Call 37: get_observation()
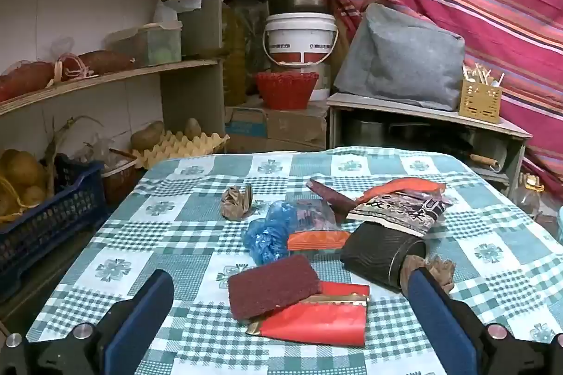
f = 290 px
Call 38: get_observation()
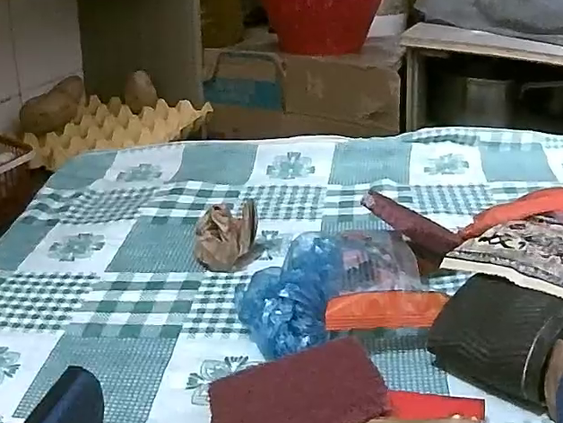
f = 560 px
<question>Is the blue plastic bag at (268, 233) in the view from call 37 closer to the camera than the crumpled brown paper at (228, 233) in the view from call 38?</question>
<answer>yep</answer>
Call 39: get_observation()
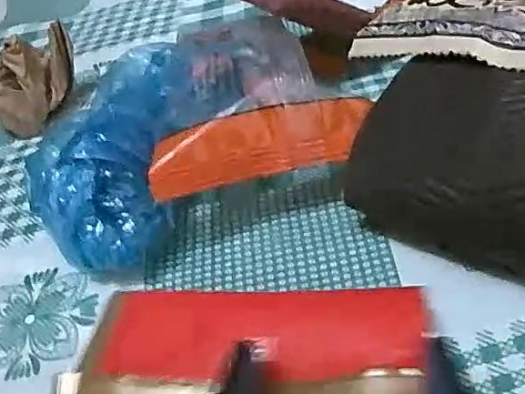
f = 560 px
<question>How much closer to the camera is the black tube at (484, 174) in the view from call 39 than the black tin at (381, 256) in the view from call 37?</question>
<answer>12.3 centimeters</answer>
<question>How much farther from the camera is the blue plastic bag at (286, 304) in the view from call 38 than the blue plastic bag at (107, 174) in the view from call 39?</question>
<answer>14.2 centimeters</answer>
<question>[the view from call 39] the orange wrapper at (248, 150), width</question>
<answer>approximately 2.1 centimeters</answer>
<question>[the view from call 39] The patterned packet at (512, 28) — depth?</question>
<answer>approximately 15.8 centimeters</answer>
